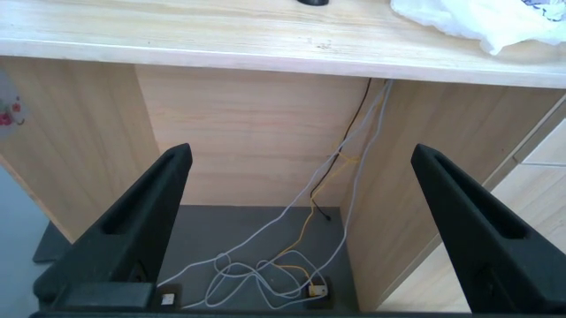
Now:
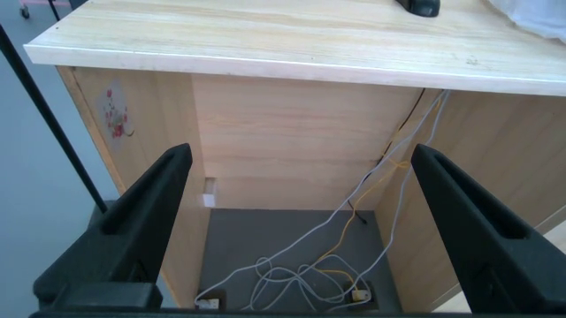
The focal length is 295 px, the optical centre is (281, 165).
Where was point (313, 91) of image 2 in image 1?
[258, 86]
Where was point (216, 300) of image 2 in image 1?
[171, 295]
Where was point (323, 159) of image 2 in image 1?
[279, 155]
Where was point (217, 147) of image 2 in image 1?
[172, 143]
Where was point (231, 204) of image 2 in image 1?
[194, 200]
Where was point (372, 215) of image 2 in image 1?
[338, 211]
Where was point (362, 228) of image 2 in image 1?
[326, 224]
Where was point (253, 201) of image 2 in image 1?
[216, 197]
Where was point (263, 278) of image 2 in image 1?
[221, 273]
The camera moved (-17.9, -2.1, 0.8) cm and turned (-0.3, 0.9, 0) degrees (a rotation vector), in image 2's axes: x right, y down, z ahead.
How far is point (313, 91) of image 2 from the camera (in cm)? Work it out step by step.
Match in image 1: (258, 86)
Lens distortion: small
With the camera's turn undone = (258, 86) rotated by (0.3, -0.9, 0) degrees = (253, 84)
Disparity in x = 253 - 313 = -60 px
Pixels from centre = 253 - 281 = -28 px
Depth = (focal length × move right - pixels from centre × move ahead) / disparity = (295 × (-17.9) - (-28) × 0.8) / (-60) = (-5280.5 - (-22.4)) / (-60) = -5258.1 / (-60) = 87.6 cm
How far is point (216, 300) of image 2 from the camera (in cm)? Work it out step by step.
Match in image 1: (171, 295)
Lens distortion: small
With the camera's turn undone = (171, 295) rotated by (0.3, -0.9, 0) degrees = (166, 294)
Disparity in x = 166 - 216 = -50 px
Pixels from centre = 166 - 281 = -115 px
Depth = (focal length × move right - pixels from centre × move ahead) / disparity = (295 × (-17.9) - (-115) × 0.8) / (-50) = (-5280.5 - (-92)) / (-50) = -5188.5 / (-50) = 103.8 cm
